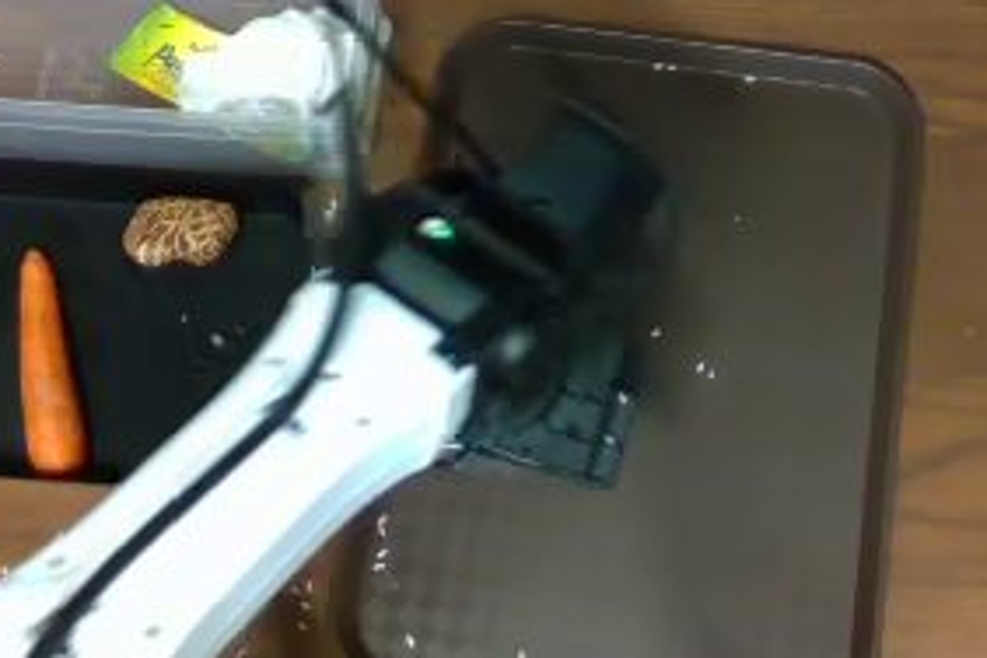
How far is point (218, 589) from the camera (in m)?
0.460
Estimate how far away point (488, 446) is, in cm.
71.2
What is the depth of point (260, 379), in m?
0.503
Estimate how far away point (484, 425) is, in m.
0.667
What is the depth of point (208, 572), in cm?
45.9
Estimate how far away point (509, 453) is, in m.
0.710
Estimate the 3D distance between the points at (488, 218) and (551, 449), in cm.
14.3
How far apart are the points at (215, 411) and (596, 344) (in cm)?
25.4
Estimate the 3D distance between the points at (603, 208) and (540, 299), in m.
0.080
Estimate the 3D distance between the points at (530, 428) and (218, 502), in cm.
24.5
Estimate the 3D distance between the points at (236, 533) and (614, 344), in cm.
27.7
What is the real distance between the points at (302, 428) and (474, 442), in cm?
22.5
